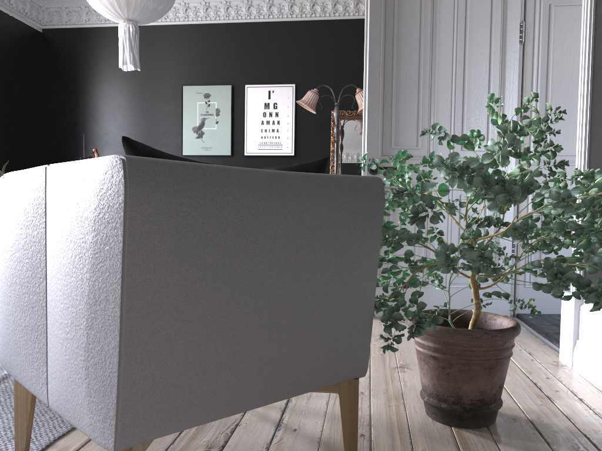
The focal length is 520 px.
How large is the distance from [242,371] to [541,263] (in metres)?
0.86

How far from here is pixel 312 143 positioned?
7.78 m

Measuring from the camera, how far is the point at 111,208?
921 mm

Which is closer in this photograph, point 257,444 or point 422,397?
point 257,444

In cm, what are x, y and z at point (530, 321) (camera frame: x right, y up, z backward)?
(147, -55, -335)

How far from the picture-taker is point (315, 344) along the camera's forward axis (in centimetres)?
124

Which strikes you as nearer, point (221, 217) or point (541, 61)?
point (221, 217)

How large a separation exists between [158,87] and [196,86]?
24.4 inches

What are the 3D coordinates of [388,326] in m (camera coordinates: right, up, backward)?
(0.24, -0.25, -1.43)

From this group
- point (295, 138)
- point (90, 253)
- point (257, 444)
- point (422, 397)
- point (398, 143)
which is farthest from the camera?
point (295, 138)

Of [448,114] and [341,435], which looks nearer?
[341,435]

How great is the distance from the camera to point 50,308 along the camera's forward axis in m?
1.14

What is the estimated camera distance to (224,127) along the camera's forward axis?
7.89 meters

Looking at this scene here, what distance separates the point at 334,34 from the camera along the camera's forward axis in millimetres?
7668

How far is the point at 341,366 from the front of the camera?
1330mm

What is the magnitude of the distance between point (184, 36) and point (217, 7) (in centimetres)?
66

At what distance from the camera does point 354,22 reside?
25.0 feet

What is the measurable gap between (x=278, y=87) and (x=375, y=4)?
4.53 m

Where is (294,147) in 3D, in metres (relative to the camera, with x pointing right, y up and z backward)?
(-0.10, 1.32, -7.77)

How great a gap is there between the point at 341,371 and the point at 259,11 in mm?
7439

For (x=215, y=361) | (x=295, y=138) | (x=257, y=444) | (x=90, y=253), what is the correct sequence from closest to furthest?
(x=90, y=253) < (x=215, y=361) < (x=257, y=444) < (x=295, y=138)

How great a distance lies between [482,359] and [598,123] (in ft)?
4.29

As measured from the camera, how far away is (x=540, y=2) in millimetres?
3530
